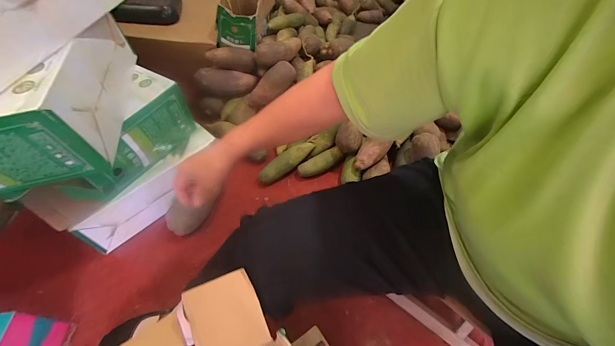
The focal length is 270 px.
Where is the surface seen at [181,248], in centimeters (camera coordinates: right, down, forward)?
(-30.8, 18.4, 65.8)

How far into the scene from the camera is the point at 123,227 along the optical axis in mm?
627

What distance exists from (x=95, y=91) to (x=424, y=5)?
51.4cm

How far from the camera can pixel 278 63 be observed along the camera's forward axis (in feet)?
2.777

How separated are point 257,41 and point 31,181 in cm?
71.4

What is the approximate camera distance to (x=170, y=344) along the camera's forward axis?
10.08 inches

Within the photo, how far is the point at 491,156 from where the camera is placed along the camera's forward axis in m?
0.209

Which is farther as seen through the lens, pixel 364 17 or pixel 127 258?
pixel 364 17

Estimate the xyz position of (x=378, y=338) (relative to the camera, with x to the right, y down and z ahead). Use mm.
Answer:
(151, 354, 577)

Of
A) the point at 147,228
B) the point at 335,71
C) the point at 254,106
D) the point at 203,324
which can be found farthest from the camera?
the point at 254,106

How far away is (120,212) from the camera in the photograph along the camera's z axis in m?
0.600

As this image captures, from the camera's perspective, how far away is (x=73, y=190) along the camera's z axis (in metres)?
0.516

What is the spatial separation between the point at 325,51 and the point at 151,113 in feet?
2.089

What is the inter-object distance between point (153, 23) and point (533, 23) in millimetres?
1092

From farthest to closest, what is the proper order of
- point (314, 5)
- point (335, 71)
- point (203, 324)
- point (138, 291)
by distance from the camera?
point (314, 5) → point (138, 291) → point (335, 71) → point (203, 324)

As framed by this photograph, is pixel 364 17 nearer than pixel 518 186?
No

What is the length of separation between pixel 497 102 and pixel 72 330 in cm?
79.3

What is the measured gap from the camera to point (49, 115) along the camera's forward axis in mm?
355

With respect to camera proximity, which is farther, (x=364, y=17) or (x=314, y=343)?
(x=364, y=17)

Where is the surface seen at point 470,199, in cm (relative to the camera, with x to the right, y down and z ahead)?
(15.0, 2.4, 24.9)

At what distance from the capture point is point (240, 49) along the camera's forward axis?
868mm

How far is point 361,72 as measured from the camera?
0.277 m

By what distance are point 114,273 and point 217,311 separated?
0.511 metres
